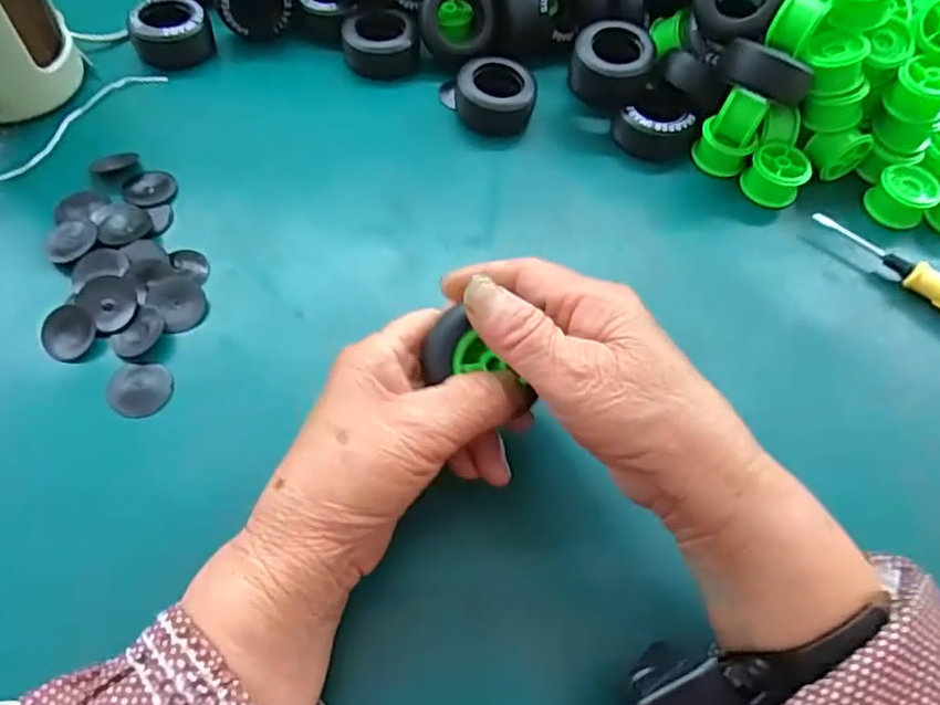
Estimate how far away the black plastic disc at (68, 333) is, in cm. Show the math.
Edge pixels: (68, 303), (68, 362)
True span ≈ 2.8 cm
Apparent span = 362 − 303 = 59 px
Focal length ≈ 650 px
Distance from the camera = focal length × true span / apparent span = 650 × 2.8 / 59 = 30.8 cm
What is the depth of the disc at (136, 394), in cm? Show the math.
Edge pixels: (106, 389), (173, 389)
True span ≈ 3.1 cm
Apparent span = 173 − 106 = 67 px
Distance from the camera = focal length × true span / apparent span = 650 × 3.1 / 67 = 30.1 cm
